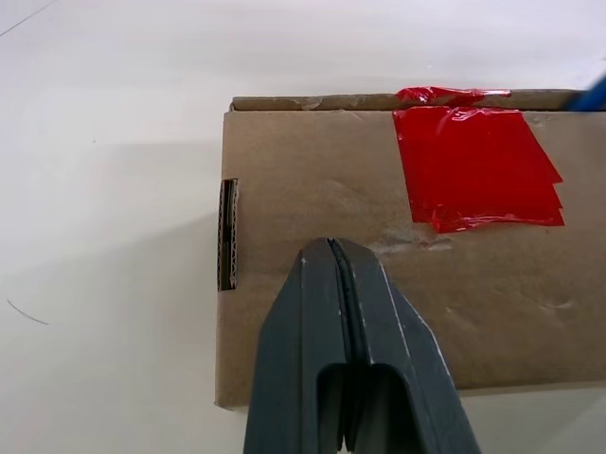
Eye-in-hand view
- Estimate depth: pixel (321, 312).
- 64 millimeters.
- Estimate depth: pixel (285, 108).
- 129 millimeters.
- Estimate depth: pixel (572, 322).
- 94 millimeters.
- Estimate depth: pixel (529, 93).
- 136 millimeters.
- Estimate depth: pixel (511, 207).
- 108 millimeters.
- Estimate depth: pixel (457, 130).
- 125 millimeters.
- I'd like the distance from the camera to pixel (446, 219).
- I'd estimate 104 millimeters.
